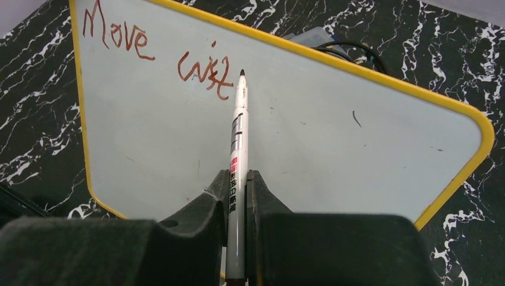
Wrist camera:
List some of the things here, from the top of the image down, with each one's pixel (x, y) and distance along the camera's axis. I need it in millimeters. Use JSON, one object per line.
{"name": "black cable", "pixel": [376, 60], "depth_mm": 423}
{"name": "whiteboard with yellow border", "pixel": [156, 80], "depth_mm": 231}

